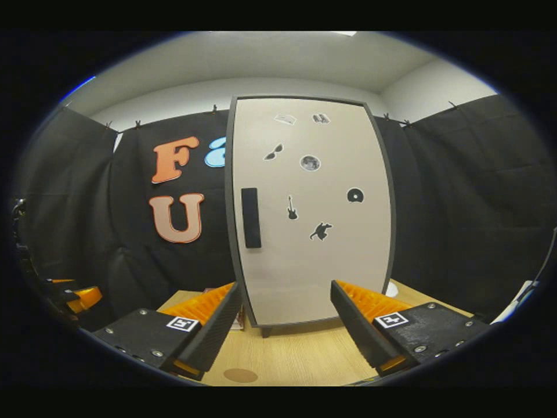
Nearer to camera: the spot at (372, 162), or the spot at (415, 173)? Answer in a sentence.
The spot at (372, 162) is closest.

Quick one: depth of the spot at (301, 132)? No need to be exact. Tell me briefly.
361 mm, roughly.

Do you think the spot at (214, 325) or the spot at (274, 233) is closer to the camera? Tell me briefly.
Going with the spot at (214, 325).

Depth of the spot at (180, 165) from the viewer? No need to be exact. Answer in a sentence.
Its depth is about 828 mm.

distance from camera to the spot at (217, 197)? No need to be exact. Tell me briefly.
Around 897 mm.

